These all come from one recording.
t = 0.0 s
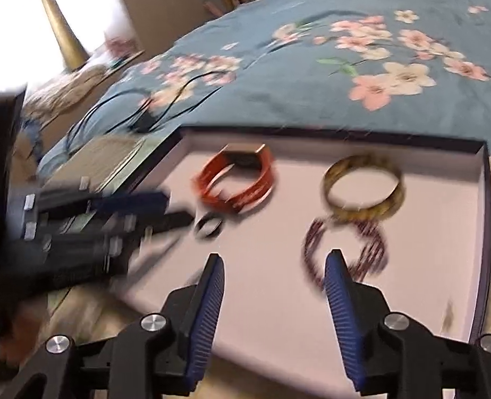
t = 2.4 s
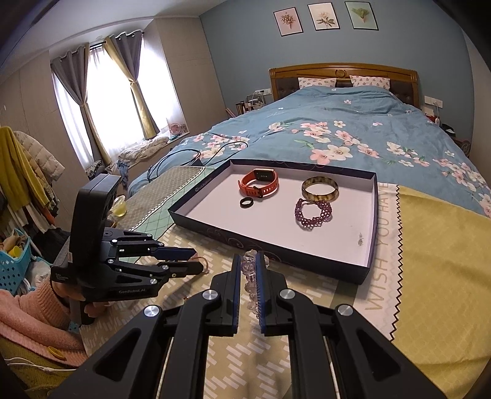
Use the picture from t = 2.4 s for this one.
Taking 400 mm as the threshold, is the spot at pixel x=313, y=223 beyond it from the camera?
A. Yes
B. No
B
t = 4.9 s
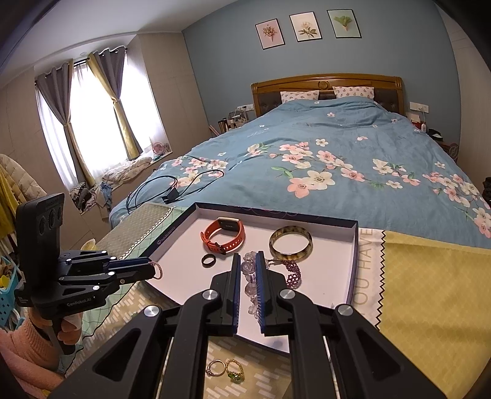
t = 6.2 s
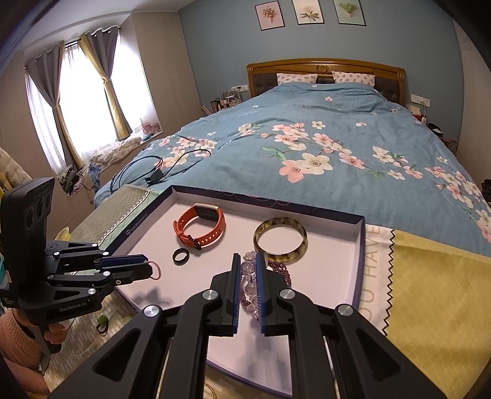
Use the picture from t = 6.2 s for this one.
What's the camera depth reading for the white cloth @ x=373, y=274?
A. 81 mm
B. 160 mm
B
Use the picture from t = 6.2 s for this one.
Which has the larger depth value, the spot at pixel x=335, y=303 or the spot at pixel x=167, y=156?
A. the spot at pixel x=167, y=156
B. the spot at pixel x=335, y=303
A
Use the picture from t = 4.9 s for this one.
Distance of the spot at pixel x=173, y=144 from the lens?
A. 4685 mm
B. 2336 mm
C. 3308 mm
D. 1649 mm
B
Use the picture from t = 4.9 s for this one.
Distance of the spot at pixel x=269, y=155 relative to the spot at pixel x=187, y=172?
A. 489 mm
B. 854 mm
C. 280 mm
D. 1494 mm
A
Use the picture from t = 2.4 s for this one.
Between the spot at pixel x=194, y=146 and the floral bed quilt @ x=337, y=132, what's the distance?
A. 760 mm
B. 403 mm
A
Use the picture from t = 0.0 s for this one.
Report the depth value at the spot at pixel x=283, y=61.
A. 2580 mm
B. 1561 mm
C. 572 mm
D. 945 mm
C
